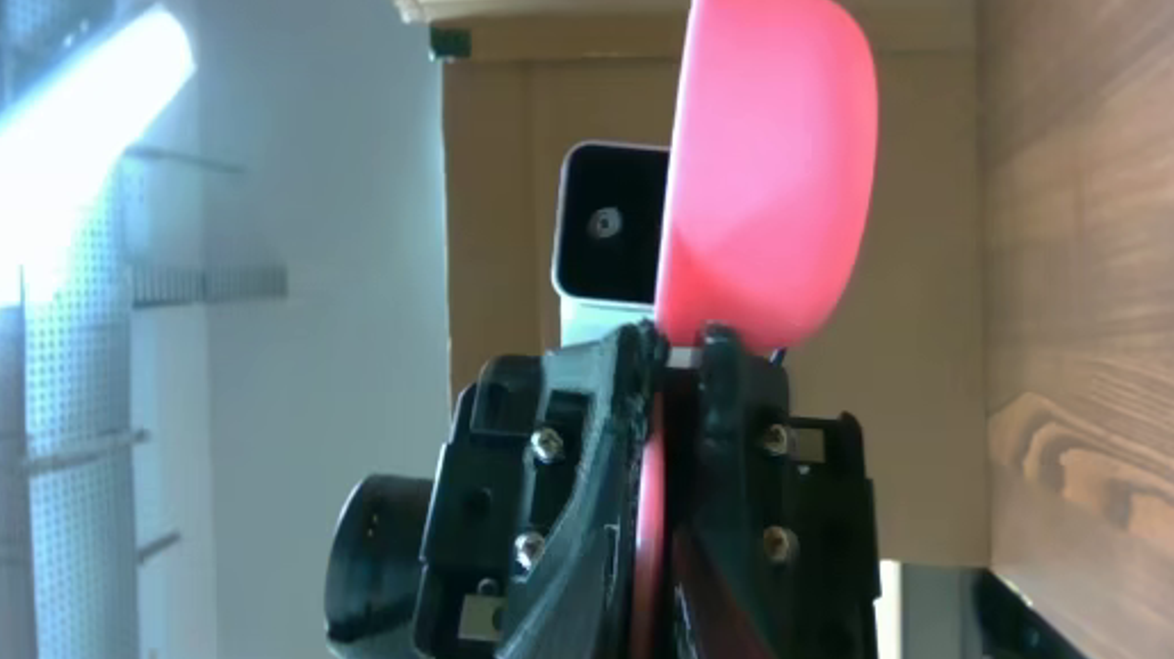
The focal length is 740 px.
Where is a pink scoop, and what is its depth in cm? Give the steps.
Pixel: (773, 153)
Endpoints: (670, 155), (871, 181)
Span in pixels = sqrt((871 - 670)**2 + (181 - 155)**2) = 203 px
Physical span ~ 3.4 cm
Distance = focal length * physical span / span in pixels = 740 * 3.4 / 203 = 12.4 cm
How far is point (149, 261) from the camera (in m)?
2.130
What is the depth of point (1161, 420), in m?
0.580
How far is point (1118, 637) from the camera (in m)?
0.651
